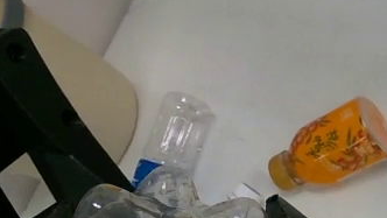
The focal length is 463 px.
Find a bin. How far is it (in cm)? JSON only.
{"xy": [63, 70], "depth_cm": 60.7}
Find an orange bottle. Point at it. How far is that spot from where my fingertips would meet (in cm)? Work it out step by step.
Where the fingertips would meet: at (171, 208), depth ≈ 14.9 cm
Orange bottle: at (334, 145), depth ≈ 41.4 cm
Ahead = object depth − fingertip depth = 41.4 − 14.9 = 26.5 cm
Right of the fingertips ≈ 13.7 cm
Down from the fingertips ≈ -2.3 cm
Total distance = √(ahead² + right² + down²) = √(26.5² + 13.7² + (-2.3)²) = 29.9 cm
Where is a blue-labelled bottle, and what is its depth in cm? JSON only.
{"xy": [172, 140], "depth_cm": 59.3}
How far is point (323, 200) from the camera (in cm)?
46.5
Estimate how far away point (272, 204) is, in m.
0.138
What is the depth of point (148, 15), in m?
0.806
